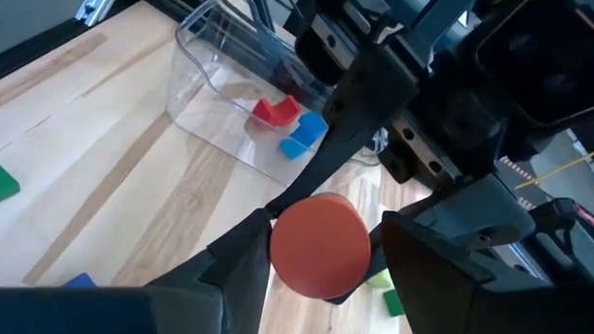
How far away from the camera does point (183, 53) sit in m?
0.292

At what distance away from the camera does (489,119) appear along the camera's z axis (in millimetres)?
134

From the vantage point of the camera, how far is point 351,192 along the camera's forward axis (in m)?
0.462

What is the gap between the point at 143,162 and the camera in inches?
12.65

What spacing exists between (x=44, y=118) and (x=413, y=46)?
329mm

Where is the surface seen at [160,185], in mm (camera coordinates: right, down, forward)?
(-139, 19, 317)

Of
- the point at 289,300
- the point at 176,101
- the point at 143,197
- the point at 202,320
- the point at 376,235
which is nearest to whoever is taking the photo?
the point at 202,320

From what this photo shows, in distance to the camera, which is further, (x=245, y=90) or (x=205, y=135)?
(x=245, y=90)

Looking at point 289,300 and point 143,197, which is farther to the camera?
point 289,300

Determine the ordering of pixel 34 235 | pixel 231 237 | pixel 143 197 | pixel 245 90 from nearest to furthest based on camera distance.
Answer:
1. pixel 231 237
2. pixel 34 235
3. pixel 143 197
4. pixel 245 90

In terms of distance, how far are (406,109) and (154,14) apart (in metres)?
0.436

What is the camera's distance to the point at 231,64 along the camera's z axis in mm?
476

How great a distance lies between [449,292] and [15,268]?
0.291m

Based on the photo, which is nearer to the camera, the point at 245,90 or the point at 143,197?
the point at 143,197

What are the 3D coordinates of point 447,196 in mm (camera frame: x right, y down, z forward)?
(63, 12, 130)

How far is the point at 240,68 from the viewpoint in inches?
18.91

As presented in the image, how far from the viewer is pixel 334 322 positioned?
1.099 ft

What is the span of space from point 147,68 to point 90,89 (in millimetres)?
77

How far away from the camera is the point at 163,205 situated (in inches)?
12.12

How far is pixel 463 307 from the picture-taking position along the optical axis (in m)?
0.061

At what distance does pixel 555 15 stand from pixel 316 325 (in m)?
0.315

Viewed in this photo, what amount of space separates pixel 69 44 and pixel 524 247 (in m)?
0.452

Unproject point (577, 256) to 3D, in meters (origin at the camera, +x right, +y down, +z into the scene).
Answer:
(0.118, 0.038, 0.128)
